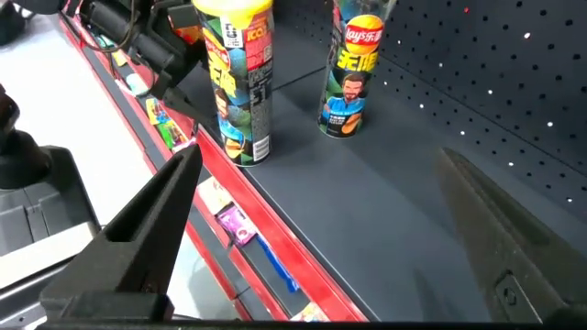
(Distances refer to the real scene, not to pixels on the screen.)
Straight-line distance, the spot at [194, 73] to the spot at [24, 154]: 295mm.
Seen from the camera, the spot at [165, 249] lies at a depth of 89mm.
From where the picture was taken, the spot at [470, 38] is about 378mm away.
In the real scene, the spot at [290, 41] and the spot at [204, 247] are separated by 862mm, point to point.
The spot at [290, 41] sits 605mm from the camera.
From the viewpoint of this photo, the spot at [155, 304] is 64mm away.
